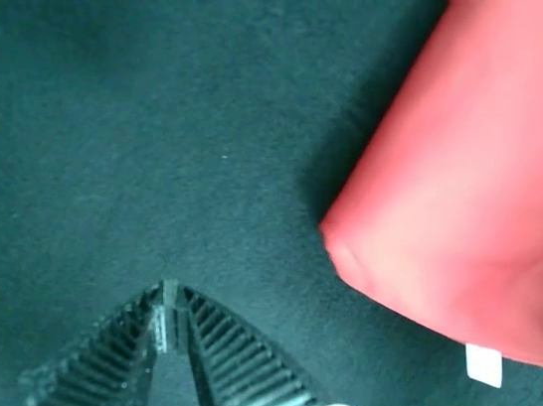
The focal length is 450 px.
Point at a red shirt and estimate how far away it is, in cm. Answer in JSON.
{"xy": [463, 199], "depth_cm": 18.6}
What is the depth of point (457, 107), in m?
0.18
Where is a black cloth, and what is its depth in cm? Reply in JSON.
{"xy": [57, 150], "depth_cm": 19.3}
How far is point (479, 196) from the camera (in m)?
0.19
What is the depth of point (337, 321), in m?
0.20
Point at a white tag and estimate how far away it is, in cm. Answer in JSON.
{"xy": [484, 364], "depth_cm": 20.4}
